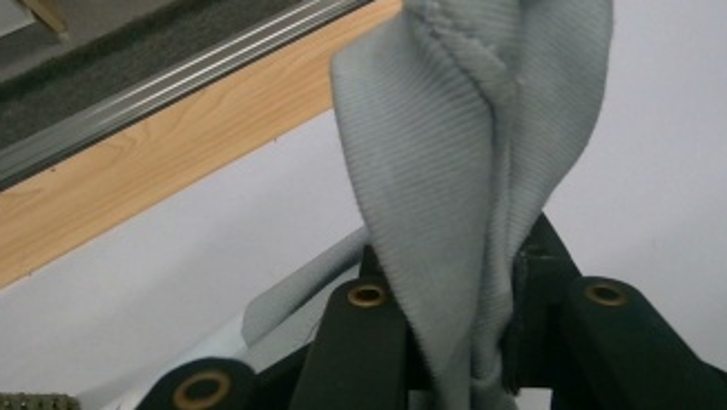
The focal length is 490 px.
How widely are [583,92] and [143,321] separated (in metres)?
0.342

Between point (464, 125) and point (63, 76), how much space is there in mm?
1471

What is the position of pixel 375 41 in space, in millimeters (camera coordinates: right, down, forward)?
(2, -26, 77)

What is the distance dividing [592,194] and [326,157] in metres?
0.197

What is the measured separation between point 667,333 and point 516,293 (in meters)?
0.024

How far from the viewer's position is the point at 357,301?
77 millimetres

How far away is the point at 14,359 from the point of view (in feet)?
1.148

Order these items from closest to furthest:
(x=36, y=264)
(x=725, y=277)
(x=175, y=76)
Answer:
(x=725, y=277), (x=36, y=264), (x=175, y=76)

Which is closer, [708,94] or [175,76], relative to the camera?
[708,94]

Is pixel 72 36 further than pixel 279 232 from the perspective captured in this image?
Yes

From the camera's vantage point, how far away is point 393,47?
74 mm

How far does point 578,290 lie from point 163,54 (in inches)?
53.98

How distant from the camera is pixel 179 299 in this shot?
0.349 m

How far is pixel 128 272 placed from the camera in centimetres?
36.2

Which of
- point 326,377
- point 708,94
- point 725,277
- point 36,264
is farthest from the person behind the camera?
point 36,264

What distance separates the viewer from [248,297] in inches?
13.44

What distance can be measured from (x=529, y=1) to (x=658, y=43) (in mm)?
381

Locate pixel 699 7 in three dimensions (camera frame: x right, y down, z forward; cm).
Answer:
(28.4, -16.7, 37.9)

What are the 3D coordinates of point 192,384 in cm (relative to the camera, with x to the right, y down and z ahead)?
(-2.1, 2.2, 6.3)

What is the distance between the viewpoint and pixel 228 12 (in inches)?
50.94

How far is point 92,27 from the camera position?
130.5 cm

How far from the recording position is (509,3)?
0.219 ft

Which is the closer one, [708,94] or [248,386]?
[248,386]
